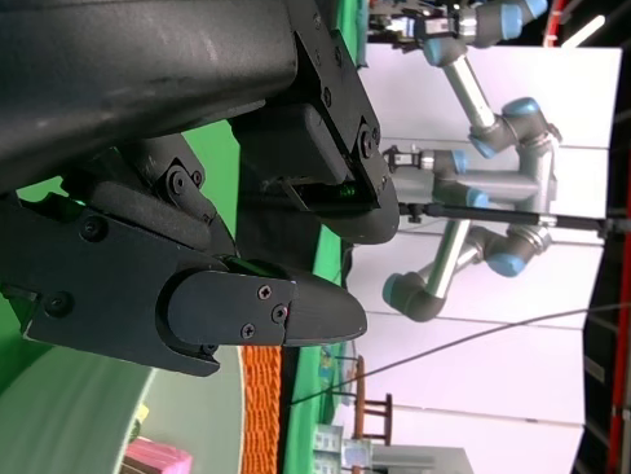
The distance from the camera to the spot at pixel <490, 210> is 3.2ft.
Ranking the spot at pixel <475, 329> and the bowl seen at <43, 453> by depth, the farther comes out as the spot at pixel <475, 329>.
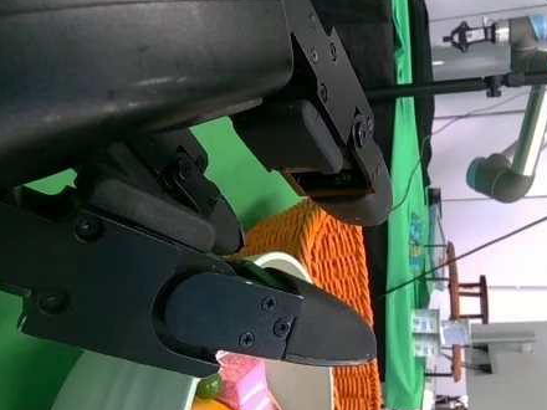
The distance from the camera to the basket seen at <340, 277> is 1.6ft.
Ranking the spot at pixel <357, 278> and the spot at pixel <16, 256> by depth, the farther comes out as the spot at pixel <357, 278>.
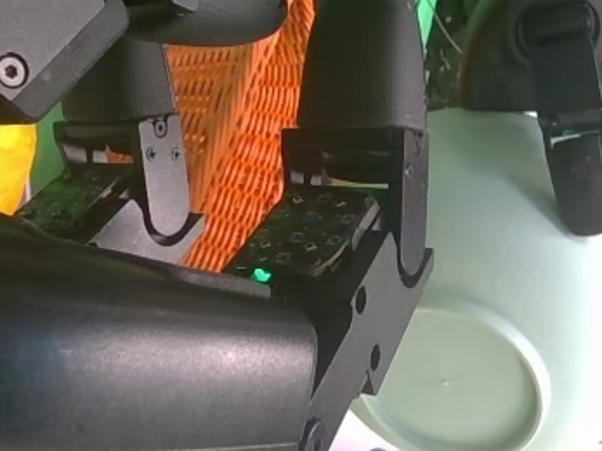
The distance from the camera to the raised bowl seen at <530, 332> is 1.0ft.
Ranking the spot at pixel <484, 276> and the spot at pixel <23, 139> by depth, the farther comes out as the spot at pixel <484, 276>.
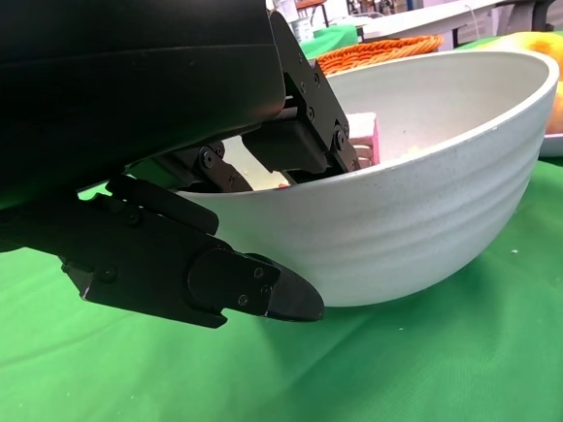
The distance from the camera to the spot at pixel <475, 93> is 0.7ft.
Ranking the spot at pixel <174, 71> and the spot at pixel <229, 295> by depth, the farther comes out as the spot at pixel <229, 295>.
